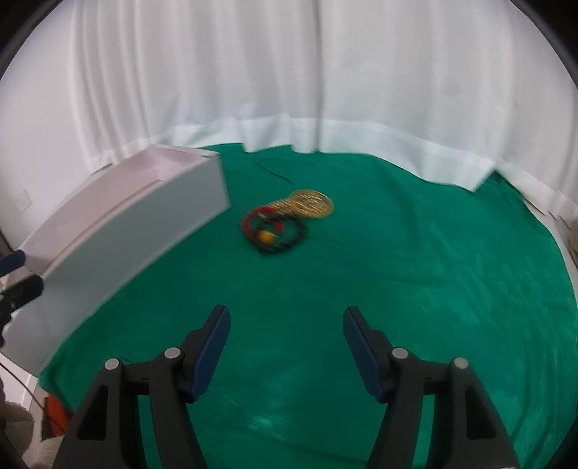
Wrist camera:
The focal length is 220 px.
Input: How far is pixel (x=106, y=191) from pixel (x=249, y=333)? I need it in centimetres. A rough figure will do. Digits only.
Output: 47
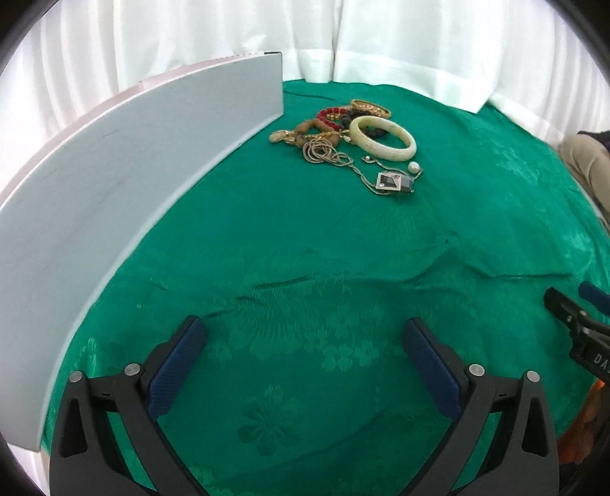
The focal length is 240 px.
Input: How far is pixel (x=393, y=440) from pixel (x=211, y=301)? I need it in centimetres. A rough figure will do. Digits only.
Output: 11
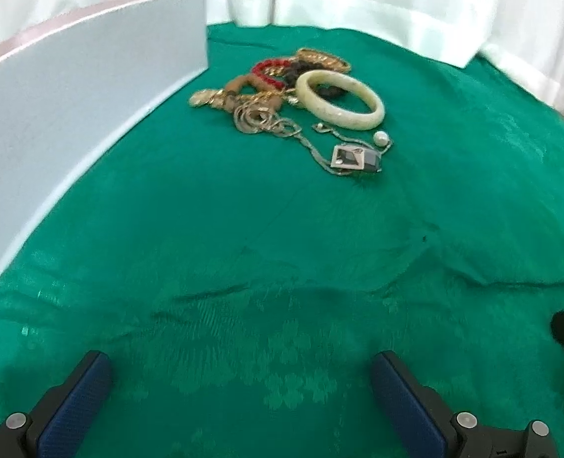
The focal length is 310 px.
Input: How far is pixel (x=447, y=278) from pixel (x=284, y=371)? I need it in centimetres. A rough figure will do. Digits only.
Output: 9
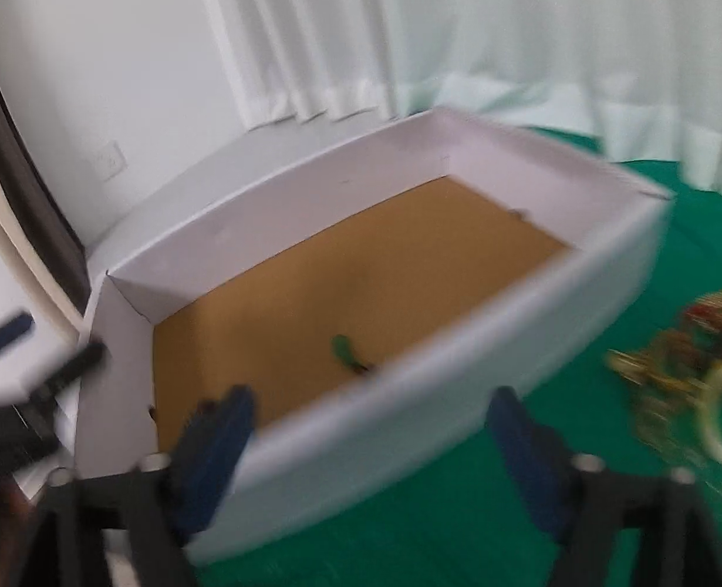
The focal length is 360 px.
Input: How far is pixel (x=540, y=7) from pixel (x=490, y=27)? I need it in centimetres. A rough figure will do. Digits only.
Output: 10
